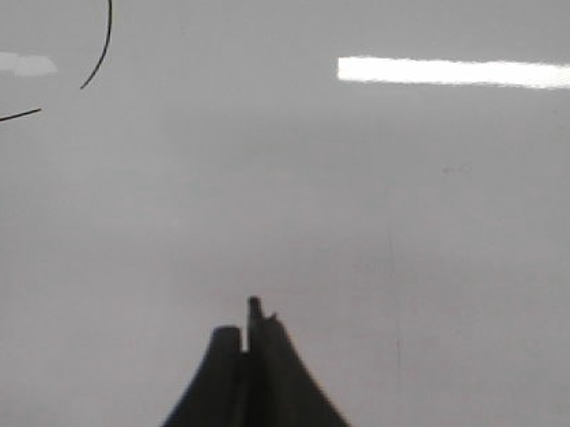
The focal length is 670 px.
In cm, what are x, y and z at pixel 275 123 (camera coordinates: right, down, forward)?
(-0.5, -4.7, 34.9)

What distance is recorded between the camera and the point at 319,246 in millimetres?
348

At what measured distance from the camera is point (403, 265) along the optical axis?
1.122 ft

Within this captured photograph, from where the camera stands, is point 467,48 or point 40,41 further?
point 40,41

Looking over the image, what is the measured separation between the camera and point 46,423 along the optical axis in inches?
14.92

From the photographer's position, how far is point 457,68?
1.095 feet

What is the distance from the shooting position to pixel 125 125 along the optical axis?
362mm

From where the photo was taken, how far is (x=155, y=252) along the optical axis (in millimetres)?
362

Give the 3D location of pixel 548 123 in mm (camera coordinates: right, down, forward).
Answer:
(125, -43, 329)

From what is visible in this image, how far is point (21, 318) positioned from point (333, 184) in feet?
0.637

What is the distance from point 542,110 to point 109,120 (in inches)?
8.72

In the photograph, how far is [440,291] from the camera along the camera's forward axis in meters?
0.339

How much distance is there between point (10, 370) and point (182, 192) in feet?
0.482

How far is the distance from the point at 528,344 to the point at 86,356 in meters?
0.231

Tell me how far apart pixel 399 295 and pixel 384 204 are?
1.82 inches

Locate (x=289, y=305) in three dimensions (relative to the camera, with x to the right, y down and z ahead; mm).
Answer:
(2, 48, 351)

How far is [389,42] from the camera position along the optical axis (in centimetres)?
33.8

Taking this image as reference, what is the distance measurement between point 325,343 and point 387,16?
0.168m

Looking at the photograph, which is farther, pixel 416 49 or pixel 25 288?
pixel 25 288

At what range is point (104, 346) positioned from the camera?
0.369 meters

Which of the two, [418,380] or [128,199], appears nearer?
[418,380]
